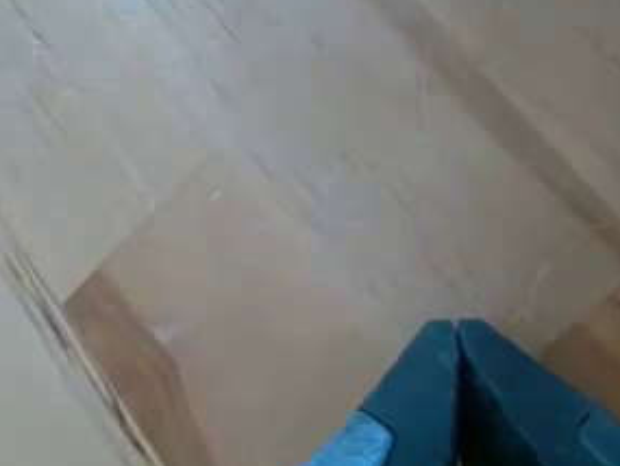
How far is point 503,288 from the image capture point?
109 millimetres

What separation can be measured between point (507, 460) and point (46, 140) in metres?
0.11

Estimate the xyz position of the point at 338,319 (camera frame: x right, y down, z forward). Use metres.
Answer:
(0.005, 0.015, 0.120)

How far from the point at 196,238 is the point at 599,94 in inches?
2.92

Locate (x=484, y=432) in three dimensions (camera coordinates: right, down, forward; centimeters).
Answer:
(2.1, 2.3, 8.1)

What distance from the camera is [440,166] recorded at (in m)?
0.11

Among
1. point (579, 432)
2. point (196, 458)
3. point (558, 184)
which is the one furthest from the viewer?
point (196, 458)

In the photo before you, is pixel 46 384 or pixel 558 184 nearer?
pixel 558 184

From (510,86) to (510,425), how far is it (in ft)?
0.20

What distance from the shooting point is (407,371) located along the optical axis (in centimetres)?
8.3

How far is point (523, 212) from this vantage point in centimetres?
10.9

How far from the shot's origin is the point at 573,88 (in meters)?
0.11

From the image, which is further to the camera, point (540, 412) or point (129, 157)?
point (129, 157)

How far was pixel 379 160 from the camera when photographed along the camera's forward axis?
0.12 metres

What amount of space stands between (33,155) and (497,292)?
0.10 m

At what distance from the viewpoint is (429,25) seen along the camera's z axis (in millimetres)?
117

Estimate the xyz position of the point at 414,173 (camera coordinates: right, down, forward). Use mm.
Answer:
(18, -10, 116)

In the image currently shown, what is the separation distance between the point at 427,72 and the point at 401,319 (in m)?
0.04

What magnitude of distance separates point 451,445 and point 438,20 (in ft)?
0.25

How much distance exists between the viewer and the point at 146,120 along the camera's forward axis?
138 millimetres

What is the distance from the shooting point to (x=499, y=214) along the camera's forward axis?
110mm

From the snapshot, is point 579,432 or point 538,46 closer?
point 579,432

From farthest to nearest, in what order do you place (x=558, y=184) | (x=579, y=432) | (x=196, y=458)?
(x=196, y=458), (x=558, y=184), (x=579, y=432)
